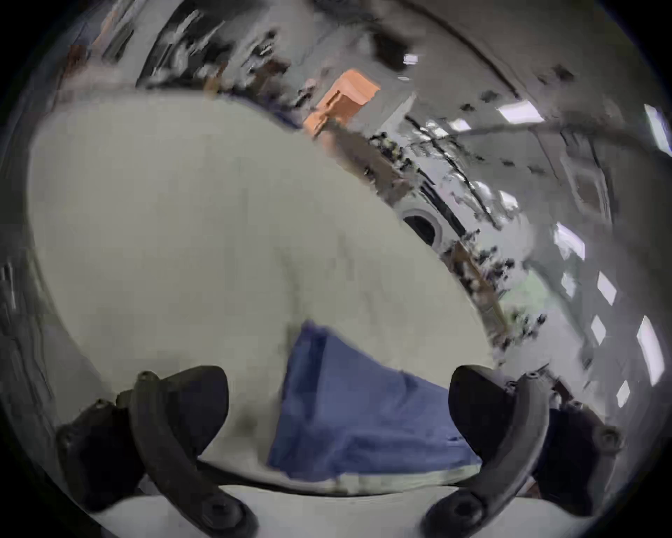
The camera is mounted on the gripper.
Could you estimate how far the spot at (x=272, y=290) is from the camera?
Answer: Approximately 205mm.
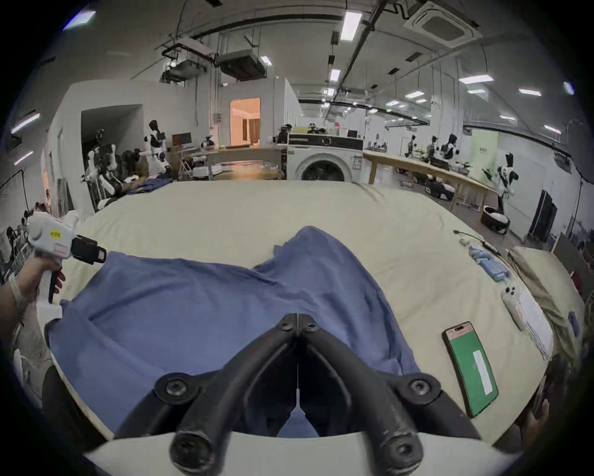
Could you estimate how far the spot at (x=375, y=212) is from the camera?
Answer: Approximately 570mm.
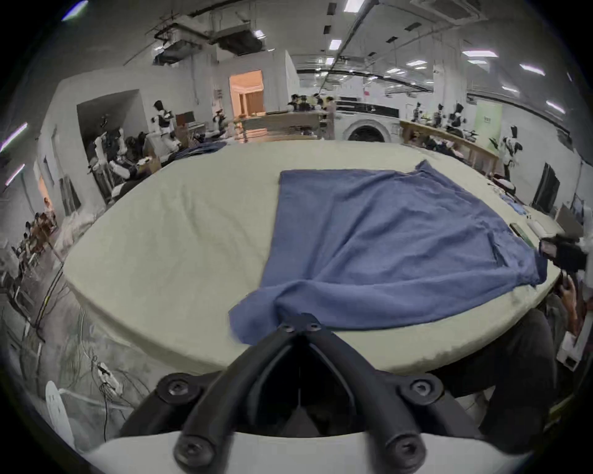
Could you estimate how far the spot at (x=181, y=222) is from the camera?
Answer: Approximately 316mm.
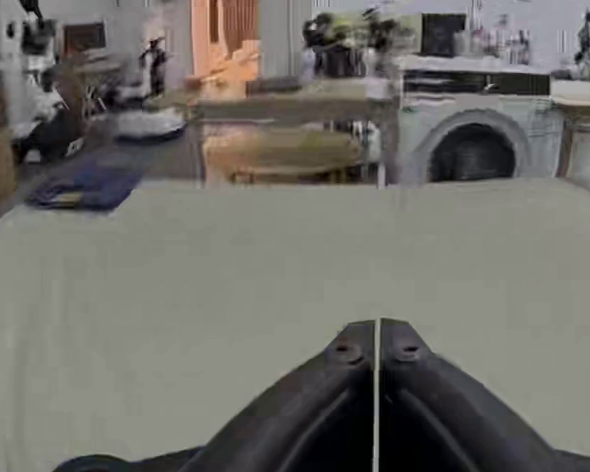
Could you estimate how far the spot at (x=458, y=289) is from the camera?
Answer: Approximately 603mm.
